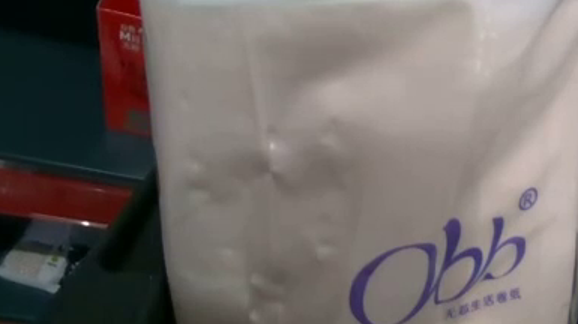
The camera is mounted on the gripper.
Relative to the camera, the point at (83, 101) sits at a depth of 44.1 centimetres.
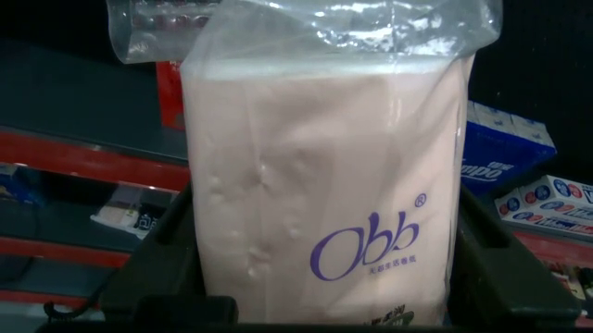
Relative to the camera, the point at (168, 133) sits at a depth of 39.3 centimetres.
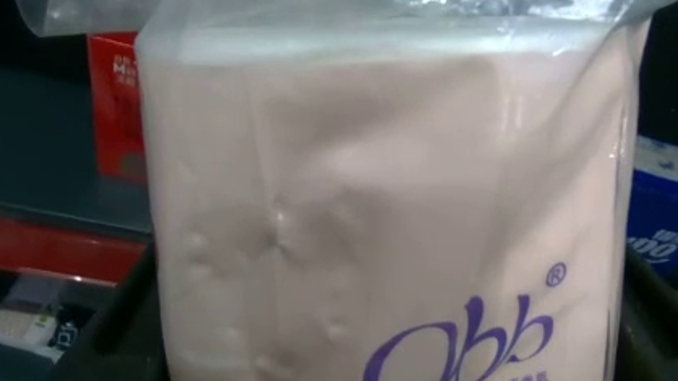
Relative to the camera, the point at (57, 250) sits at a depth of 37.8 centimetres.
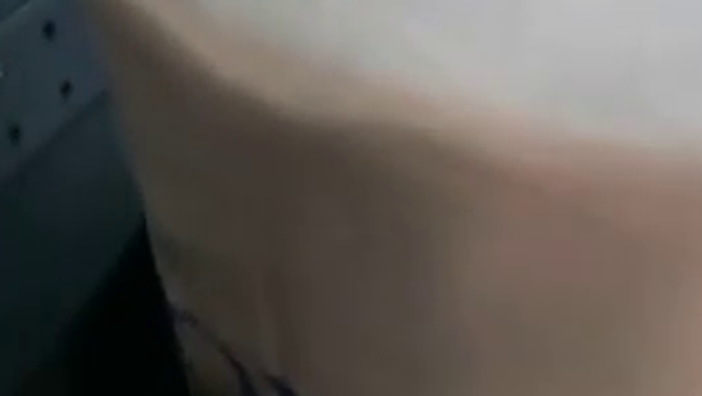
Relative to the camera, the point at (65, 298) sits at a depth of 26.8 centimetres.
